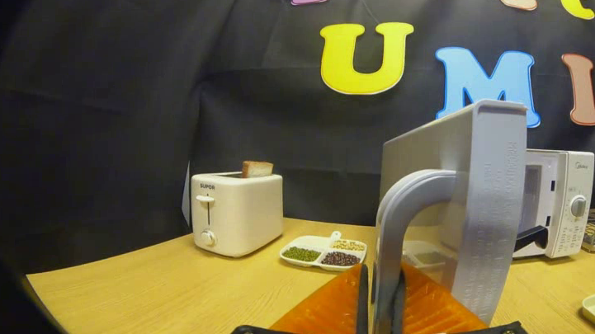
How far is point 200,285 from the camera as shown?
352 millimetres

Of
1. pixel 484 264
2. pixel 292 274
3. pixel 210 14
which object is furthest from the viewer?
pixel 210 14

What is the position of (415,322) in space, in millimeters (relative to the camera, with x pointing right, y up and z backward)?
(38, -67, -77)

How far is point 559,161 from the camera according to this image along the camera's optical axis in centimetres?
30.3

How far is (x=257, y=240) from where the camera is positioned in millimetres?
515

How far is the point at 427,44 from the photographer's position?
0.707 m

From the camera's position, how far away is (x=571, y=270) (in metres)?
0.250

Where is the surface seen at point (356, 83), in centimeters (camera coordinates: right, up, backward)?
(17.3, 29.6, -78.6)

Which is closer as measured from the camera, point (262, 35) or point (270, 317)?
point (270, 317)

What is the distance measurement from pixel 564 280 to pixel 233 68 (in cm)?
114.2

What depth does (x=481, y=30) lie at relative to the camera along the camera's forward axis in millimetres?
629

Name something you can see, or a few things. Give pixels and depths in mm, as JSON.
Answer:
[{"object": "microwave door", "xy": [476, 197], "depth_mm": 96}, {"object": "table", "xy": [174, 297], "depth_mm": 308}]

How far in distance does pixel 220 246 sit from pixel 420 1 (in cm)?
103.9

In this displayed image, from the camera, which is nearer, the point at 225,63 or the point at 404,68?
the point at 404,68

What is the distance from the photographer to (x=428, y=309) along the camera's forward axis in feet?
0.273

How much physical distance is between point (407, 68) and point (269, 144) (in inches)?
20.38

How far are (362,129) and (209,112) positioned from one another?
55.7 centimetres

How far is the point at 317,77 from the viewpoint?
2.726 ft
